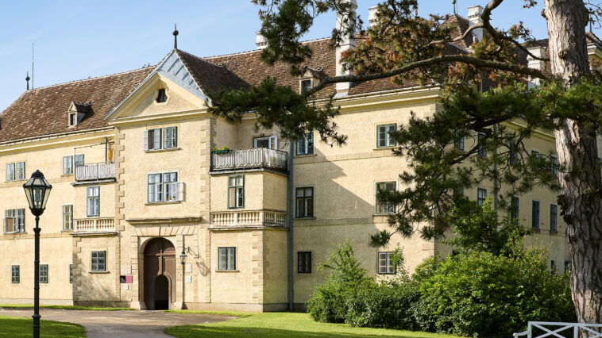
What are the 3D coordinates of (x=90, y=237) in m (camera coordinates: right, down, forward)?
(-11.05, 3.63, 43.82)

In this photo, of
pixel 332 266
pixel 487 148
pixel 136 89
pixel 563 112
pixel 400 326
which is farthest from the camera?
pixel 136 89

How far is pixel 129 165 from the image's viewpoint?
42.8 meters

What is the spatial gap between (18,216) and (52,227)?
9.40ft

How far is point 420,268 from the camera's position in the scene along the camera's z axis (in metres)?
31.5

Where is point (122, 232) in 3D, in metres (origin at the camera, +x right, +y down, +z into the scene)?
(-9.14, 3.29, 42.84)

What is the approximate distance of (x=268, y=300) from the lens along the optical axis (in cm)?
3878

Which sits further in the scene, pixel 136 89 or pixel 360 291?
pixel 136 89

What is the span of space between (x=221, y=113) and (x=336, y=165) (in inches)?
977

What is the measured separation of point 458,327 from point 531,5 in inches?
467

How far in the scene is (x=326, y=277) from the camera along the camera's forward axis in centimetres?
3890

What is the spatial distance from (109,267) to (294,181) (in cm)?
1089

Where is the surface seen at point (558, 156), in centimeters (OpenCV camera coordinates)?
(481, -24, 1648)

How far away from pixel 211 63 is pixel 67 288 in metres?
15.0

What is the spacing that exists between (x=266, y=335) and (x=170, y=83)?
65.2 ft

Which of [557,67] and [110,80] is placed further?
[110,80]

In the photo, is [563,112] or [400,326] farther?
[400,326]

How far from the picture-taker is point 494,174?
1676 cm

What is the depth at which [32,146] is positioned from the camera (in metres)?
48.7

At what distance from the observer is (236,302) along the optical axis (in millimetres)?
39039

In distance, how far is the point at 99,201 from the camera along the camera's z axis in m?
44.3

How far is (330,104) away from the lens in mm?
16132

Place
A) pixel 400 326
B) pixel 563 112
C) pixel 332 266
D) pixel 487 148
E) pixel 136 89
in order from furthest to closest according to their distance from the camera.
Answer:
pixel 136 89 → pixel 332 266 → pixel 400 326 → pixel 487 148 → pixel 563 112
